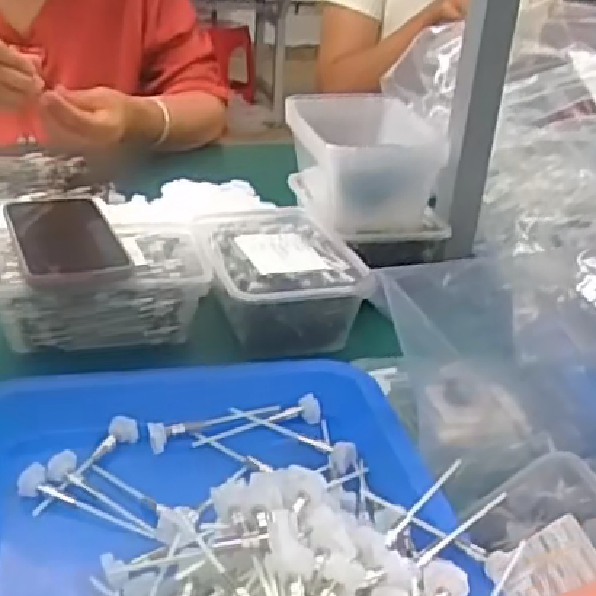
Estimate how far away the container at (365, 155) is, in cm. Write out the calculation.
Edges: (295, 149), (447, 149)
True size ≈ 14.1 cm
Size in the image = 447 − 295 = 152 px
Focal length ≈ 820 px
Distance from the camera = focal length × true size ÷ size in the image = 820 × 14.1 ÷ 152 = 76.1 cm
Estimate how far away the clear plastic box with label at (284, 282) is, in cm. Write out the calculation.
Edges: (213, 282), (372, 282)
True size ≈ 13.6 cm
Size in the image = 372 − 213 = 159 px
Distance from the camera = focal length × true size ÷ size in the image = 820 × 13.6 ÷ 159 = 70.1 cm
